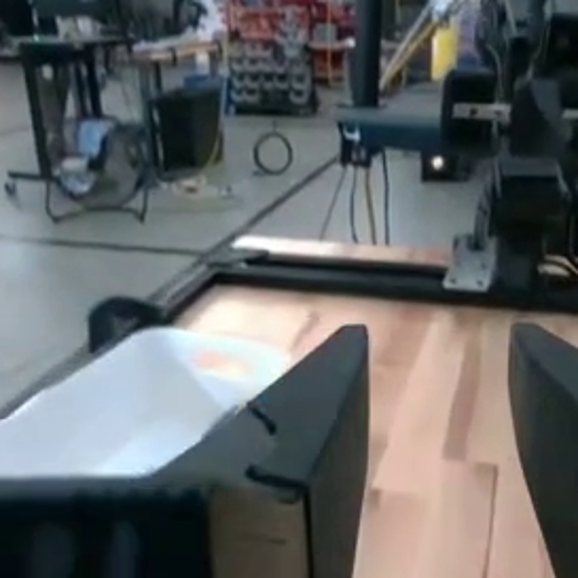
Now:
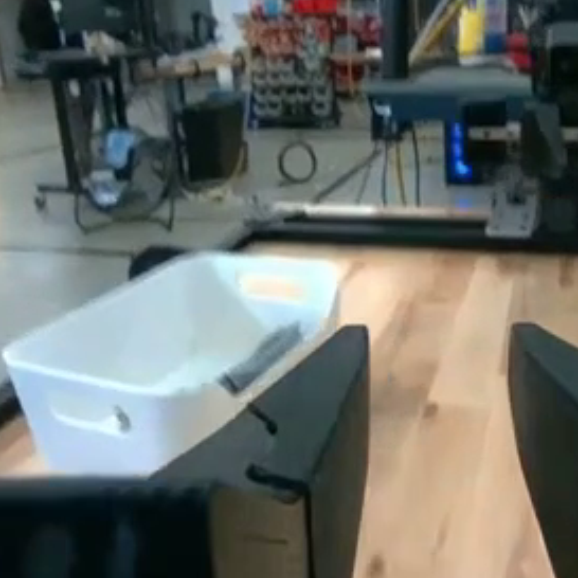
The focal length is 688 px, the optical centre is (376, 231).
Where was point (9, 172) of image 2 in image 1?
out of view
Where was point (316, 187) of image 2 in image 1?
[290, 180]
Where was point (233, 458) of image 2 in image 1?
on the gripper
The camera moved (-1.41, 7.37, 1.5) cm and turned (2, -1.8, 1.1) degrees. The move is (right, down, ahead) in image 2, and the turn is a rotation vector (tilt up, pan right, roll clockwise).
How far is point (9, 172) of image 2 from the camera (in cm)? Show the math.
In image 1: out of view, so can't triangulate
Estimated depth: about 396.2 cm
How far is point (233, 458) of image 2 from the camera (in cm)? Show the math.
In image 1: it moves with the camera, so can't triangulate
Estimated depth: about 6.3 cm
